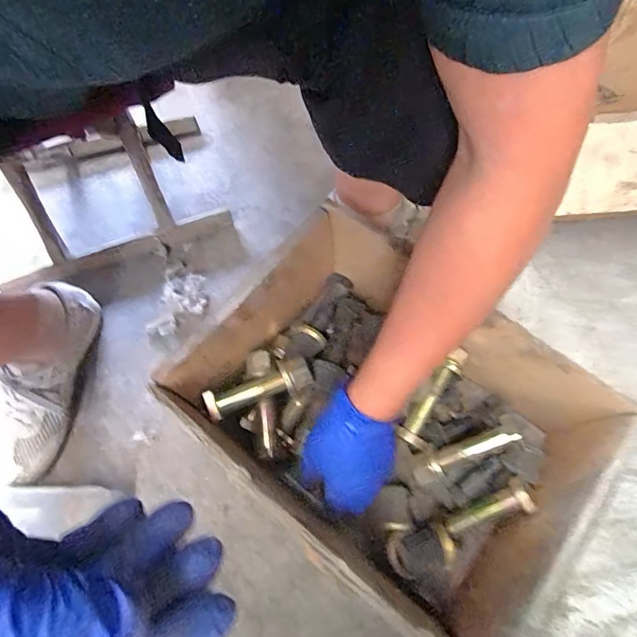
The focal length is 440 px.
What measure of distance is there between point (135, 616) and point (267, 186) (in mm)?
650

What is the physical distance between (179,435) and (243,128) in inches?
19.75

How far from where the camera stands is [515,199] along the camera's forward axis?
0.239m

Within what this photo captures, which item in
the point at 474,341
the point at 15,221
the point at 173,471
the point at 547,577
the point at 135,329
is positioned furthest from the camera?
the point at 15,221

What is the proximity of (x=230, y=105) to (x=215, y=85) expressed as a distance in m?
0.041

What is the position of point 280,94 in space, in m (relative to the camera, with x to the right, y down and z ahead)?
(-0.063, -0.369, 0.722)

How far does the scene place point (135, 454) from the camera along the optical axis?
1.846 feet

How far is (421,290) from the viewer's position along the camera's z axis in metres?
0.306

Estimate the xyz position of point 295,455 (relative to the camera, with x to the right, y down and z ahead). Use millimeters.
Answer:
(-27, 156, 502)

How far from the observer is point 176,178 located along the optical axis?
700 mm

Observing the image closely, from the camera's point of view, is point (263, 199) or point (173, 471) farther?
point (263, 199)

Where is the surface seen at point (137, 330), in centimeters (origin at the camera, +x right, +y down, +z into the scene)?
(-25.3, 1.7, 61.4)

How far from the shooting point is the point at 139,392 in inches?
22.87

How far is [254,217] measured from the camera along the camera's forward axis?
0.685 metres

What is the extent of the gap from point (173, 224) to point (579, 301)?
58.9cm

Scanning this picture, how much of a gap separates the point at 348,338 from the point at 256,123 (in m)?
0.420

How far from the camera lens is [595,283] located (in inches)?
24.73

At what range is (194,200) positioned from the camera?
68.8 cm

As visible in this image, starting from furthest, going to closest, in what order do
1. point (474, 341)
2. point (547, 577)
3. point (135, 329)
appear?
point (135, 329) > point (474, 341) > point (547, 577)

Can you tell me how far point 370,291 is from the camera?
0.563 m

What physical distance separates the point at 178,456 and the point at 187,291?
22.4cm

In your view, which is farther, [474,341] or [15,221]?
[15,221]

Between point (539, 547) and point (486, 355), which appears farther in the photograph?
point (486, 355)
